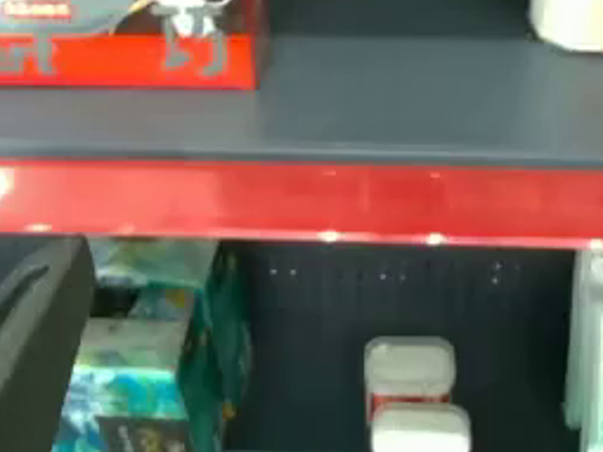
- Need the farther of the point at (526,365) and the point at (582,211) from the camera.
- The point at (526,365)
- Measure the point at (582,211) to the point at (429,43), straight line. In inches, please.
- 6.9 inches
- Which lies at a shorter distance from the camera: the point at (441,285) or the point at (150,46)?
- The point at (150,46)
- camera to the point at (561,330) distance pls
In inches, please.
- 33.5 inches
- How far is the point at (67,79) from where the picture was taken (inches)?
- 19.6 inches
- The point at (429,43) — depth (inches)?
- 20.4 inches
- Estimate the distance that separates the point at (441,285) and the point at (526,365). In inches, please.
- 5.0 inches
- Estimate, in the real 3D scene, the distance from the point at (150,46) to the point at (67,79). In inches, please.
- 2.4 inches
